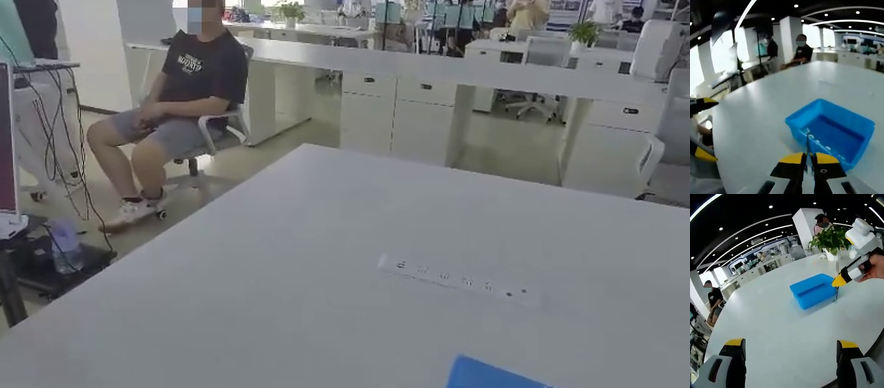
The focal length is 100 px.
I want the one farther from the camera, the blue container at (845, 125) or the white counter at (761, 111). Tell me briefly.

The white counter, by depth.

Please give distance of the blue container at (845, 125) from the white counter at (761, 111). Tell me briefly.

About 11.4 inches apart.

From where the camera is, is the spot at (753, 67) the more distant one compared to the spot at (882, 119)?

yes

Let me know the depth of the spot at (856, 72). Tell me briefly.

About 23.3 inches from the camera.

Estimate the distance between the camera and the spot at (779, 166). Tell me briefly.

Looks like 2.7 inches.

